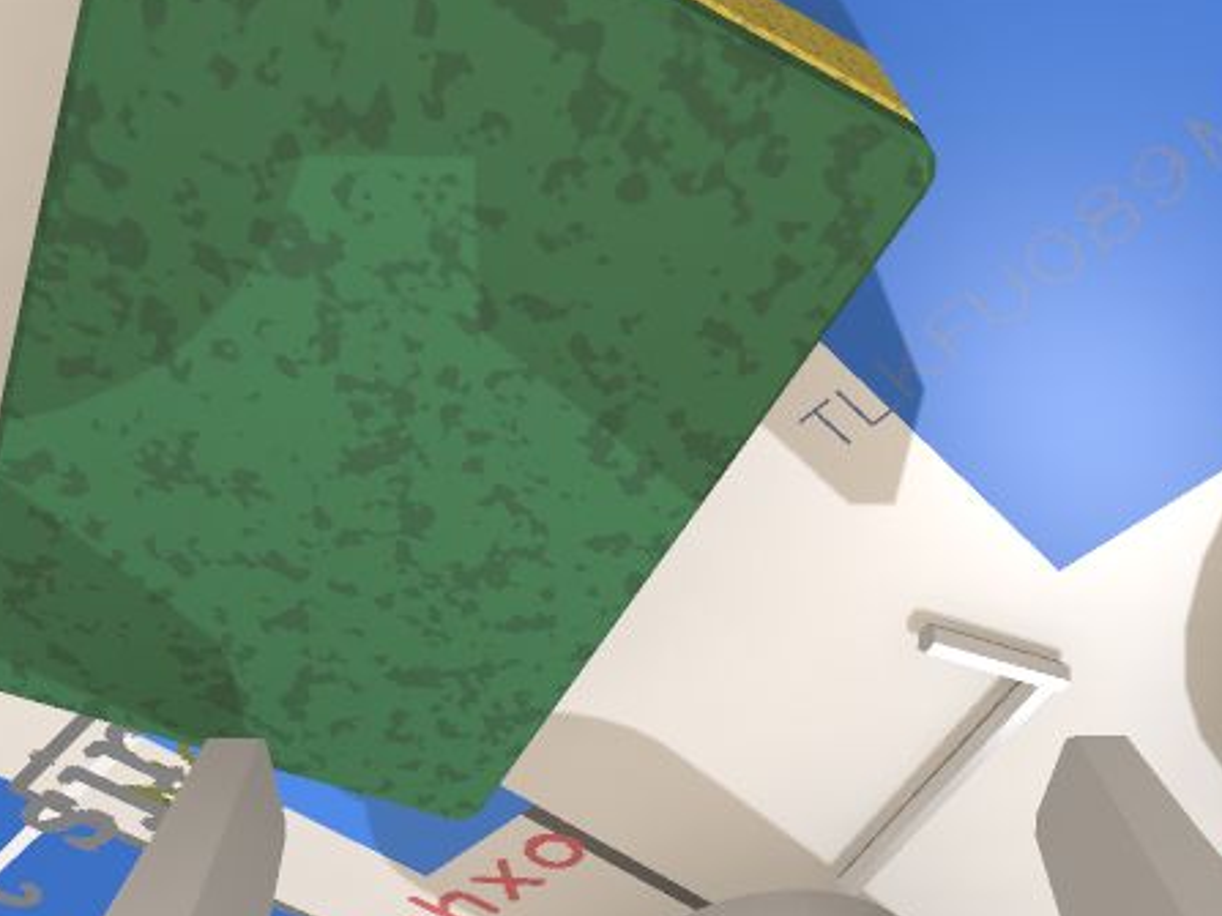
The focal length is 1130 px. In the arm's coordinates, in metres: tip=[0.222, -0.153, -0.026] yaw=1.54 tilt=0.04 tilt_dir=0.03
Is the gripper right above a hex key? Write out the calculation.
Hex key: at (971, 747)
Where the gripper would land: (650, 586)
Offset right in the picture ≈ 0.051 m
Offset up in the picture ≈ -0.030 m
Picture right, in the arm's axes = (cos(yaw), sin(yaw)) = (cos(1.54), sin(1.54)) = (0.031, 1.000)
Picture up, in the arm's axes = (-sin(yaw), cos(yaw)) = (-1.000, 0.031)
Move = offset right × picture right + offset up × picture up = 0.051 × (0.031, 1.000) + (-0.030) × (-1.000, 0.031) = (0.032, 0.050) m
New position = tip + move = (0.222, -0.153) + (0.032, 0.050) = (0.254, -0.103) m
Distance to move = √(0.032² + 0.050²) = 0.059 m
Lined up (within 0.02 m)? 0.059 ≥ 0.02, so no
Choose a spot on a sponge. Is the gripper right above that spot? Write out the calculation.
Sponge: at (400, 315)
Where the gripper would land: (650, 586)
Offset right in the picture ≈ -0.026 m
Offset up in the picture ≈ 0.055 m
Picture right, in the arm's axes = (cos(yaw), sin(yaw)) = (cos(1.54), sin(1.54)) = (0.031, 1.000)
Picture up, in the arm's axes = (-sin(yaw), cos(yaw)) = (-1.000, 0.031)
Move = offset right × picture right + offset up × picture up = -0.026 × (0.031, 1.000) + 0.055 × (-1.000, 0.031) = (-0.056, -0.024) m
New position = tip + move = (0.222, -0.153) + (-0.056, -0.024) = (0.166, -0.177) m
Distance to move = √((-0.056)² + (-0.024)²) = 0.061 m
Lined up (within 0.02 m)? 0.061 ≥ 0.02, so no
